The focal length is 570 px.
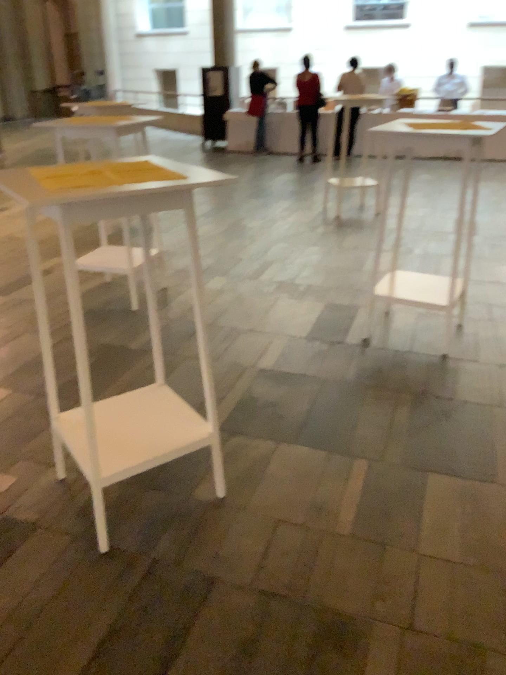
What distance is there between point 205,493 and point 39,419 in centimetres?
99

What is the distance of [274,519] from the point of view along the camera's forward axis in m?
2.05

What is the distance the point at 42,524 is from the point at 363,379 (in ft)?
5.50

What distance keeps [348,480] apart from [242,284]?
2274 mm

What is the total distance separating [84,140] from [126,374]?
1632mm

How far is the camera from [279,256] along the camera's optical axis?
4.87m

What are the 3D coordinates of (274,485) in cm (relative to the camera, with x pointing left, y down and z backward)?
(-8, 58, -222)

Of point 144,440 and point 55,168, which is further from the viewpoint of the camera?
point 144,440

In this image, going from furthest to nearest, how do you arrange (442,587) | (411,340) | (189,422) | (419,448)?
(411,340), (419,448), (189,422), (442,587)

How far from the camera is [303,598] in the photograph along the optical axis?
174 cm

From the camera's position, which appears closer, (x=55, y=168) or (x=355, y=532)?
(x=55, y=168)

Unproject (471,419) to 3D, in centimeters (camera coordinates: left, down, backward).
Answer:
(-100, 39, -262)

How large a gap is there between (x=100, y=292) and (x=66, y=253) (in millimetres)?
2665

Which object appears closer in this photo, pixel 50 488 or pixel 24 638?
pixel 24 638

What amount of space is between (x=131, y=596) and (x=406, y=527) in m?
0.95

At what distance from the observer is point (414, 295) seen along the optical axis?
3293 millimetres

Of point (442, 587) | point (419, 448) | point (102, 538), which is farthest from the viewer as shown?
point (419, 448)

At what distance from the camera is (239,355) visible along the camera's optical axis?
3223 mm

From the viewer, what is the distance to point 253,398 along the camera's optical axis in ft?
9.20

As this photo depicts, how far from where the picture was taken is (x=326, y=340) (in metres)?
3.39

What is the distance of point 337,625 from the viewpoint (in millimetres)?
1653

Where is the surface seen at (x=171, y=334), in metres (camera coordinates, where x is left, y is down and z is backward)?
(0.48, 0.00, -3.27)

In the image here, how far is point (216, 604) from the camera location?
1.72 meters
